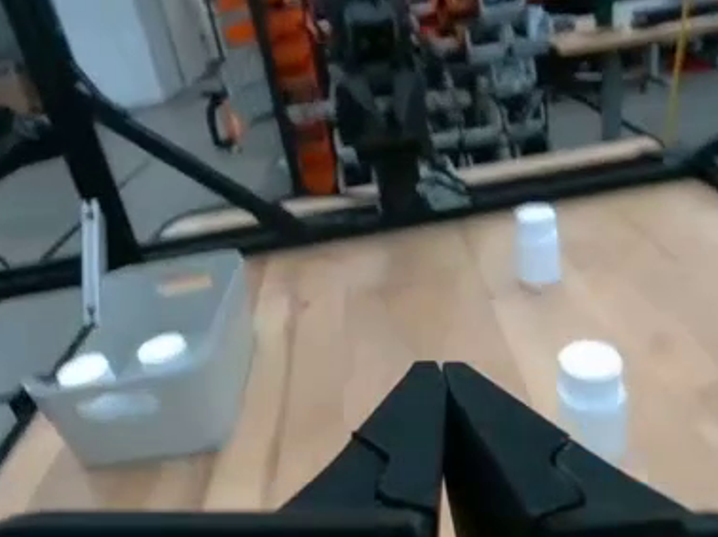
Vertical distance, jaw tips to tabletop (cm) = 24
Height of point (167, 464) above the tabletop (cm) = 0
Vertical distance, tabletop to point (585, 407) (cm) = 5
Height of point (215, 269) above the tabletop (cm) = 7
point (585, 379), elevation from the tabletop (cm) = 7
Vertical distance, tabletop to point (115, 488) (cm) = 0
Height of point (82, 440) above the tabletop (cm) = 3
